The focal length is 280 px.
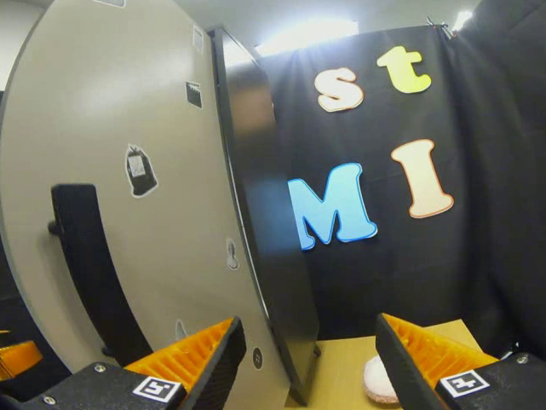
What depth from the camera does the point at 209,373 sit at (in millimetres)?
89

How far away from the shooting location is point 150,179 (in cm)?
24.4

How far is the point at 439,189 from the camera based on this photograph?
825mm

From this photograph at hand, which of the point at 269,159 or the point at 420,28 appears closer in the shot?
the point at 269,159

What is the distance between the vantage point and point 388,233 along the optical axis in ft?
2.83

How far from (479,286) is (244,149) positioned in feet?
3.05

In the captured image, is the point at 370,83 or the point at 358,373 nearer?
the point at 358,373

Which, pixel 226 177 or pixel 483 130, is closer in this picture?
pixel 226 177

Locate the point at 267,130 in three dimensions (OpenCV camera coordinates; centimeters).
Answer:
(-1.6, -19.4, 61.4)

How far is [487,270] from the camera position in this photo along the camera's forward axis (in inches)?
28.18

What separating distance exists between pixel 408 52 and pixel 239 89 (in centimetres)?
99.7

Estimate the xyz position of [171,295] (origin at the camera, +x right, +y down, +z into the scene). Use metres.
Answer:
(-0.097, 0.096, 0.233)

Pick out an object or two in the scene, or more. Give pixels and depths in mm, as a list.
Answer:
- pink toy [380, 383]: 417 mm

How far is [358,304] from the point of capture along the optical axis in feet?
2.82

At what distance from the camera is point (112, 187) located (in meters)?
0.20

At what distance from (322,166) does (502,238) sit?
719mm

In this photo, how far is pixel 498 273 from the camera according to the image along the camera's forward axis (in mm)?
667

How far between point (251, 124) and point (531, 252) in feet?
2.92
